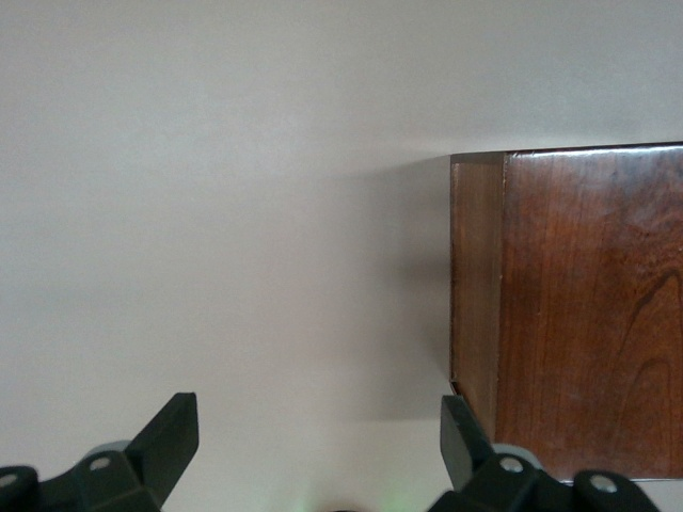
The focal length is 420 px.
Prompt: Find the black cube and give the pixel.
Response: No black cube in view, so I can't say.

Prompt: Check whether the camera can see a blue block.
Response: No

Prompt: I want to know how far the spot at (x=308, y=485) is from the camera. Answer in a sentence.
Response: The spot at (x=308, y=485) is at a depth of 69.4cm.

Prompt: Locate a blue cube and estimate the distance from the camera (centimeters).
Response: I can't answer that: there isn't a blue cube in the photo.

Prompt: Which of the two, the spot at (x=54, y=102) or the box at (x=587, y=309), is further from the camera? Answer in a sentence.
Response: Of the spot at (x=54, y=102) and the box at (x=587, y=309), the more distant from the viewpoint is the spot at (x=54, y=102).

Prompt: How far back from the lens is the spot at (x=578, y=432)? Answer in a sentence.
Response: From the lens, the spot at (x=578, y=432) is about 42.1cm away.

